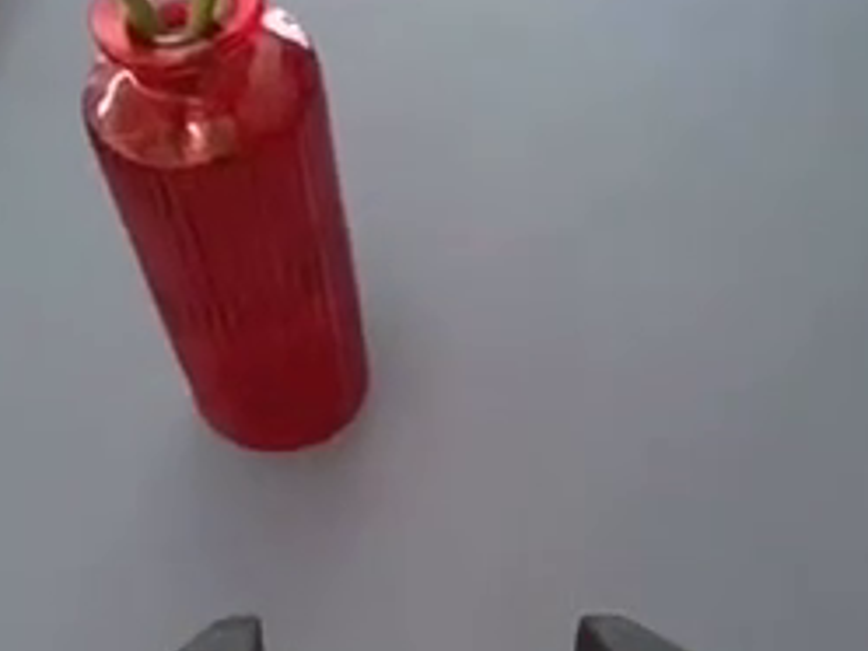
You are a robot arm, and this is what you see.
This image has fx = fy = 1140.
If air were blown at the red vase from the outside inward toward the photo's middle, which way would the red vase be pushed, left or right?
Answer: right
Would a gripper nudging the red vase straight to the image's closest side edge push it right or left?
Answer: left
